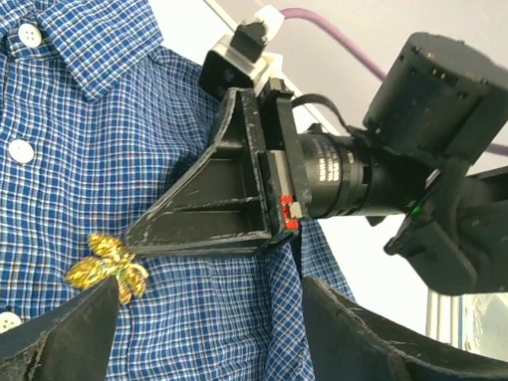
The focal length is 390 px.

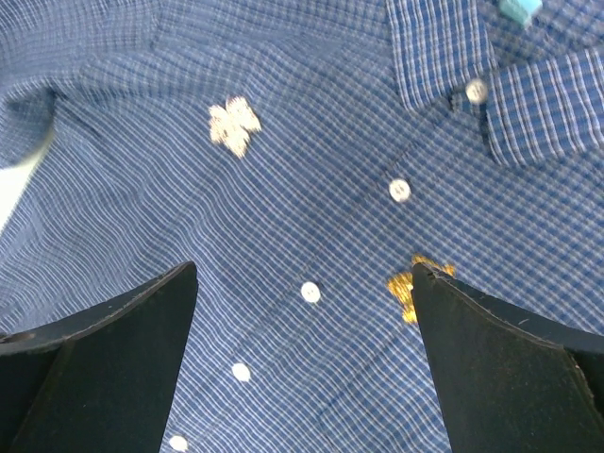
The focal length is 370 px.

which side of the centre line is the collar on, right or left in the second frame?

right

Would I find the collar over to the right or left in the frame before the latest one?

left

